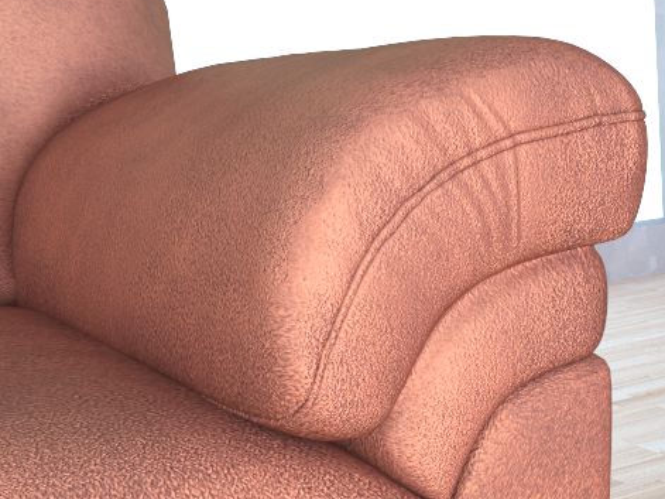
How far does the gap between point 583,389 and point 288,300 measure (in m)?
0.22

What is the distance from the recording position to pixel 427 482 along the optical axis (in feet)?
2.42

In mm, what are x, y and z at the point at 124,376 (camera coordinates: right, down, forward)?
(-132, 81, 840)

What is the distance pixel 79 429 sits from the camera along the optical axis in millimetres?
710

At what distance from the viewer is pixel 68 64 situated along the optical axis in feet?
4.10

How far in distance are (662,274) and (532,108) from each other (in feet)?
9.05

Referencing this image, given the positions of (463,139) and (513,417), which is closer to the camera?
(463,139)

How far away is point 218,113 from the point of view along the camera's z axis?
908 millimetres

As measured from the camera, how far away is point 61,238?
41.3 inches

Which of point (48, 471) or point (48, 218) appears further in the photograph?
point (48, 218)

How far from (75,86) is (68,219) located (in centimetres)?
26

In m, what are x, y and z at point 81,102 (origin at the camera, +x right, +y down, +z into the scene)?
(-0.25, -0.15, 1.27)

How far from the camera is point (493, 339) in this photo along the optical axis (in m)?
0.74

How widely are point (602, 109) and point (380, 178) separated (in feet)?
0.53

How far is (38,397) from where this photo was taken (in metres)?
0.76

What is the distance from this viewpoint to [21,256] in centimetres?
115

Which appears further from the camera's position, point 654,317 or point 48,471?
point 654,317

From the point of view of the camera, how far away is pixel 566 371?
2.58ft

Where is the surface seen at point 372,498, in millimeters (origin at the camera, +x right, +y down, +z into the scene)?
(23, 139, 721)

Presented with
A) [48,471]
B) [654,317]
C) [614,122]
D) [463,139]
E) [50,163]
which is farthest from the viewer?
[654,317]

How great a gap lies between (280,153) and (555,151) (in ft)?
0.54

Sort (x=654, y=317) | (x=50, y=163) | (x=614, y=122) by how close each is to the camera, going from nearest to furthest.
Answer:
(x=614, y=122), (x=50, y=163), (x=654, y=317)

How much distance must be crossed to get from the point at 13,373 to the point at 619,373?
68.0 inches
